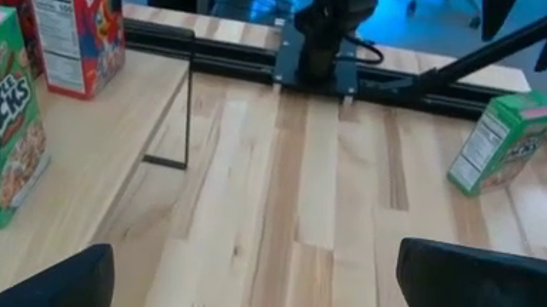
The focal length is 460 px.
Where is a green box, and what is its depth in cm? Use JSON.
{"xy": [523, 114], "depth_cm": 49.8}
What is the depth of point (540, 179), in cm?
61.8
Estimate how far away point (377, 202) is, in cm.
56.1
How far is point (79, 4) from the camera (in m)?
0.34
